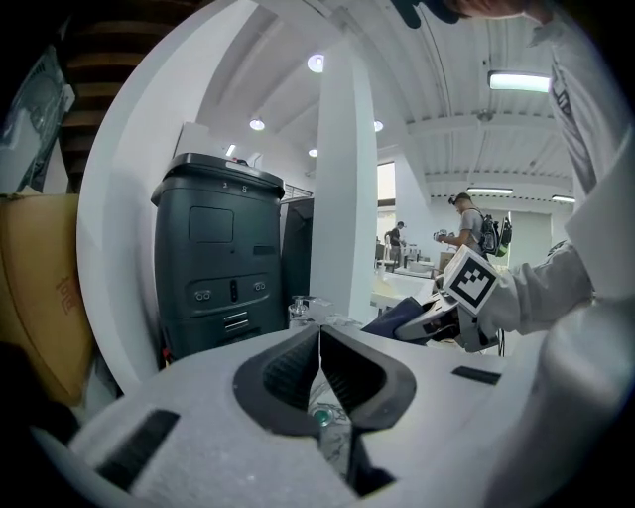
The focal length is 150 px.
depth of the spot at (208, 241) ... 451 mm
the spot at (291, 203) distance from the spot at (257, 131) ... 5275 mm
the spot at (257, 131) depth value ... 4091 mm
